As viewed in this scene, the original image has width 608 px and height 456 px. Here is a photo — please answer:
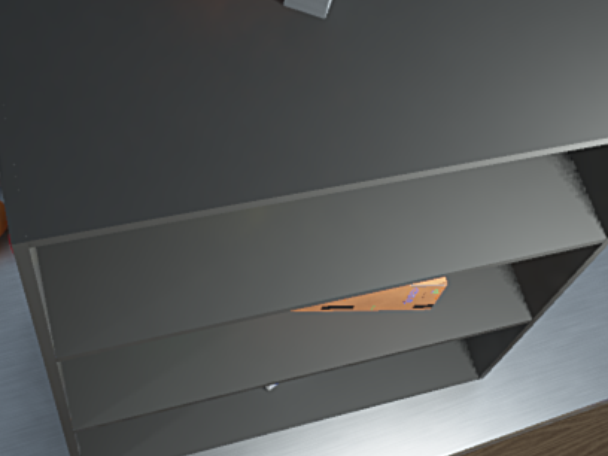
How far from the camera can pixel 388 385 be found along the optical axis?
49.22 inches

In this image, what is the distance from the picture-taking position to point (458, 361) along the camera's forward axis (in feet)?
4.188

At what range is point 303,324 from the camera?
1.048 meters

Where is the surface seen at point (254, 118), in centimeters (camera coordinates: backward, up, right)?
(-65.9, 7.2, -3.2)

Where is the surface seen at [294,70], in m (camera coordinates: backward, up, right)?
(-0.680, 0.107, -0.006)

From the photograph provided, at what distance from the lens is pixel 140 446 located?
118.0cm

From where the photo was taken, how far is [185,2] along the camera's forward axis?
2.274 feet

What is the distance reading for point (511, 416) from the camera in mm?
1262

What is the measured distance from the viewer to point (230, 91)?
0.666 metres

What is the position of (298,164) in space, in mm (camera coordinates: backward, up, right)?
(-648, 41, -3)

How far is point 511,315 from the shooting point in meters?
1.084

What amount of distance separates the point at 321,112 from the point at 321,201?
0.706ft

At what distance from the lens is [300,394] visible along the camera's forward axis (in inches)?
48.46
